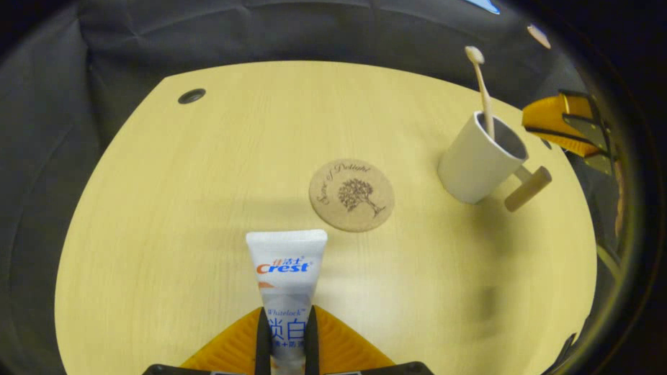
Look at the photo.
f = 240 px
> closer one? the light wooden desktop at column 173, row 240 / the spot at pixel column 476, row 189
the light wooden desktop at column 173, row 240
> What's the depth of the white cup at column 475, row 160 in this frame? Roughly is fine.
23 cm
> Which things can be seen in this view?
A tube of Crest, a round cork coaster, a white mug with a toothbrush in it, a wooden desktop and orange gripper fingers are in view.
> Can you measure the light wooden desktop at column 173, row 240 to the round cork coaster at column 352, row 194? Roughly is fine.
22 cm
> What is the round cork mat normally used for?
Resting a drink on
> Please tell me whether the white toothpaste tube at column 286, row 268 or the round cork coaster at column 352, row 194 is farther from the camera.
the round cork coaster
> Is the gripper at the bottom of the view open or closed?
The gripper is closed around something it is holding.
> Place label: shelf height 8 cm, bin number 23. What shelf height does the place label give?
The place label gives a shelf height of 8 cm.
